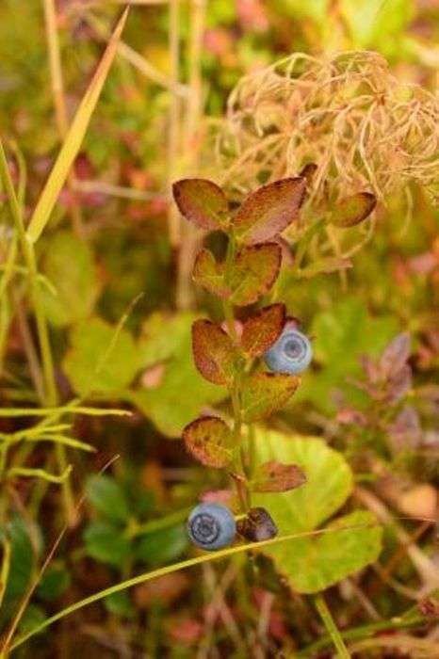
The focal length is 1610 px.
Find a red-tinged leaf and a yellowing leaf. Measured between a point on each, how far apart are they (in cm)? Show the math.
Red-tinged leaf: at (268, 210), depth ~ 27.6 cm
Yellowing leaf: at (315, 510), depth ~ 33.4 cm
Difference in the image plane ~ 5.9 cm
Depth difference = 33.4 - 27.6 = 5.8 cm
Straight-line distance = sqrt(difference in the image plane**2 + depth difference**2) = sqrt(5.9**2 + 5.8**2) = 8.3 cm
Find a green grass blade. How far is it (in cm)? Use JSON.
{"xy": [163, 572], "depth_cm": 28.4}
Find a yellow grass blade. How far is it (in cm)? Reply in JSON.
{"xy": [73, 138], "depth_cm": 30.8}
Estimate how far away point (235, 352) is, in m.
0.28
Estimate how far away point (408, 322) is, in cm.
40.7
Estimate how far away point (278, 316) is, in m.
0.28
